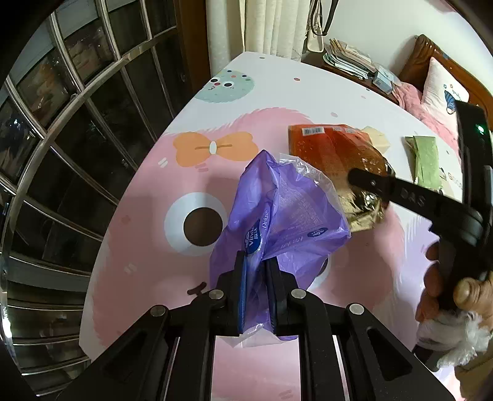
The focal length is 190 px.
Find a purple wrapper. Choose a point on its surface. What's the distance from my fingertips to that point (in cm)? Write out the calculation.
Where the fingertips would meet: pixel (252, 259), depth ≈ 13.1 cm
Purple wrapper: pixel (283, 213), depth ≈ 12.0 cm
Ahead = object depth − fingertip depth = 12.0 − 13.1 = -1.1 cm
Right of the fingertips ≈ 1.9 cm
Down from the fingertips ≈ -3.3 cm
Total distance = √(ahead² + right² + down²) = √((-1.1)² + 1.9² + (-3.3)²) = 4.0 cm
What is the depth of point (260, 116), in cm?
25.9
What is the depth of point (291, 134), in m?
0.230
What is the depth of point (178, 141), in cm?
23.6
